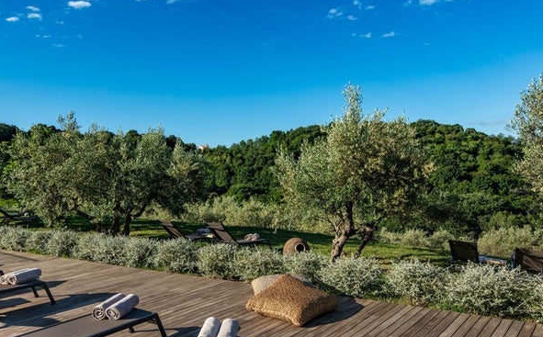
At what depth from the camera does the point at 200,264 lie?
9.80m

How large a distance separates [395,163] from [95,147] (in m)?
12.1

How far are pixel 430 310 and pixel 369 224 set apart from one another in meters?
6.93

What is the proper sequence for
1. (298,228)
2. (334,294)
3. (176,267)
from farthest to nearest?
(298,228)
(176,267)
(334,294)

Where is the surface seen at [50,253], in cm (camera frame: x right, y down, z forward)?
(-787, 306, 1288)

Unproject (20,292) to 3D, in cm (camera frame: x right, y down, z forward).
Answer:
(-503, 250, 715)

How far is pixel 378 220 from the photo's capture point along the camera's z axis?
13.6 metres

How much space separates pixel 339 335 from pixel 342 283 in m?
2.17

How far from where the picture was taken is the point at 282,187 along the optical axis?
14685 mm

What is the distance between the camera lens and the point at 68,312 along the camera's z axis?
693 centimetres

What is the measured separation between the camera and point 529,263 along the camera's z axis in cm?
1151

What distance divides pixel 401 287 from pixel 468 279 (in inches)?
47.0

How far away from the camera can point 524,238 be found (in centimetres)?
2472

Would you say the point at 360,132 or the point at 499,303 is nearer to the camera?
the point at 499,303

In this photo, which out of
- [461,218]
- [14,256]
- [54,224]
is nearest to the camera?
[14,256]

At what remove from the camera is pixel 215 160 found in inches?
1964

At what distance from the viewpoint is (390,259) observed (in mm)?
15924

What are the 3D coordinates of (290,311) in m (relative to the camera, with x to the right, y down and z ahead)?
(0.32, 2.49, 6.42)

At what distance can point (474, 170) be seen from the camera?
121ft

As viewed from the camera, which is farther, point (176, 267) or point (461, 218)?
point (461, 218)

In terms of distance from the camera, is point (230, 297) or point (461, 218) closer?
point (230, 297)

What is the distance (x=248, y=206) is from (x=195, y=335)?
2821 centimetres

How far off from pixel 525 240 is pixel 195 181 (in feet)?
68.9
